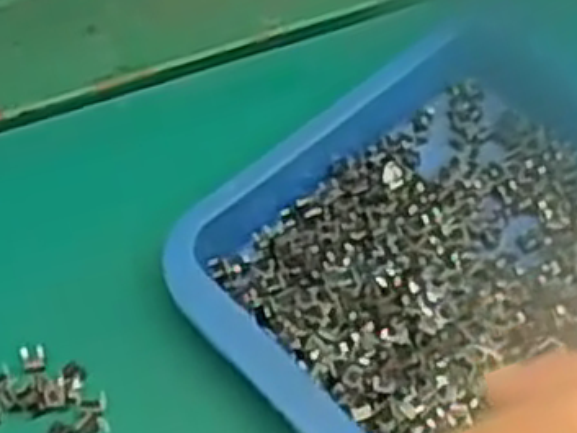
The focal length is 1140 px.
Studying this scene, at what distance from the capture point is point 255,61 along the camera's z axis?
0.40 meters

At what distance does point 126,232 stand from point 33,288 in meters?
0.04

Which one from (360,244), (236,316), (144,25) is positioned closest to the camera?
(236,316)

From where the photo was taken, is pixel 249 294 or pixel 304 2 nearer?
pixel 249 294

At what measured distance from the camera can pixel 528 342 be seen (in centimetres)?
34.2

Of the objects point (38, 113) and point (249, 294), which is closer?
point (249, 294)

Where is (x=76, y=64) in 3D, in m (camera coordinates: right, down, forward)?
(-0.074, -0.053, 0.395)

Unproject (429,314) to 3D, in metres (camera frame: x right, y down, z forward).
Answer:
(0.043, 0.030, 0.347)

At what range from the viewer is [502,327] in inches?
13.56

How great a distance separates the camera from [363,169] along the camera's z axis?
37.3 cm

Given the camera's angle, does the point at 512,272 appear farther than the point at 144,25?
No

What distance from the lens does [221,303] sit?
32.8 centimetres

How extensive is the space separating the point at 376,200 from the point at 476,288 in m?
0.04

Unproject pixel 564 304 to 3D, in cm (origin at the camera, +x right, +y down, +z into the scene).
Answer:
(8.5, 2.7, 34.8)

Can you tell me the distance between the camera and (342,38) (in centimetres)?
40.4

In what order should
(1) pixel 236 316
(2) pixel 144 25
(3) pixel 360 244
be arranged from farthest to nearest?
1. (2) pixel 144 25
2. (3) pixel 360 244
3. (1) pixel 236 316

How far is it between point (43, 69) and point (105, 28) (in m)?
0.03

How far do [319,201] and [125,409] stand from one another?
9.0 cm

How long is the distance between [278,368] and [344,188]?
0.07 metres

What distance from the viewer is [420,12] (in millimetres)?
404

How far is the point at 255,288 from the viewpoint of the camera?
35.1 centimetres

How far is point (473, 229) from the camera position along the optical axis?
0.36 m

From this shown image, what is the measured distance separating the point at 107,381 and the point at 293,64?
0.432 feet
